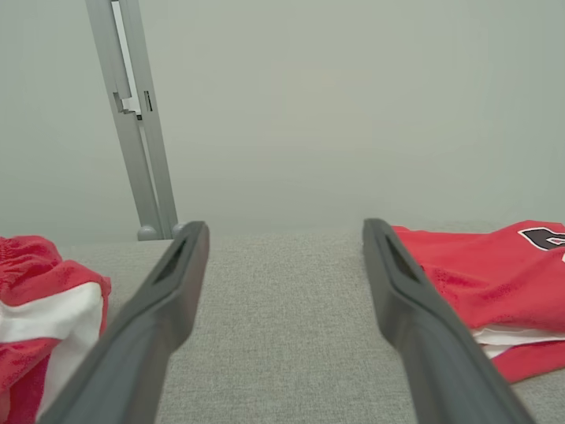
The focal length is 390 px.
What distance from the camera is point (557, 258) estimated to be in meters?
0.332

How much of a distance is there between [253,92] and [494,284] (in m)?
0.514

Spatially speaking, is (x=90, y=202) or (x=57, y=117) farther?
(x=90, y=202)

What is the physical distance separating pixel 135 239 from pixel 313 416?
0.651 m

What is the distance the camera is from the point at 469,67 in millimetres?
677

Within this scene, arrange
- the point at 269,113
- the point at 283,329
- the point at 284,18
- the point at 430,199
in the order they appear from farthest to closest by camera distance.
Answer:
1. the point at 430,199
2. the point at 269,113
3. the point at 284,18
4. the point at 283,329

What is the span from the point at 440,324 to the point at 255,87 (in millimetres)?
654

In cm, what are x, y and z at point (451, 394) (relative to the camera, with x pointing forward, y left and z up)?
(6.3, -2.7, -2.9)

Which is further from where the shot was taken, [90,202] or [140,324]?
[90,202]

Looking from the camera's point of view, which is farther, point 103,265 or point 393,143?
point 393,143

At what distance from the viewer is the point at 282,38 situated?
644 mm

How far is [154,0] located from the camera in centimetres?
61.1

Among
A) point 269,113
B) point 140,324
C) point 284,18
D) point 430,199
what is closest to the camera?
point 140,324

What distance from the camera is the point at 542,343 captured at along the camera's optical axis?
0.281 meters

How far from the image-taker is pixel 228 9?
0.621m

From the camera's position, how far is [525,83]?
0.694m

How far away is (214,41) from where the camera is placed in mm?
642

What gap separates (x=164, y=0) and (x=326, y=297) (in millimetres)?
546

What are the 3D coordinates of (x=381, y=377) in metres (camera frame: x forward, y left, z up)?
(0.272, -0.068, -0.113)

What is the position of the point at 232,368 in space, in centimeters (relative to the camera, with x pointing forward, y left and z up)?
(28.0, 3.5, -11.1)

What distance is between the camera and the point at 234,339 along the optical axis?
30.5 cm

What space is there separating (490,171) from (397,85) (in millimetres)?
262

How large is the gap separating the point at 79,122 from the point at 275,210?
1.320ft
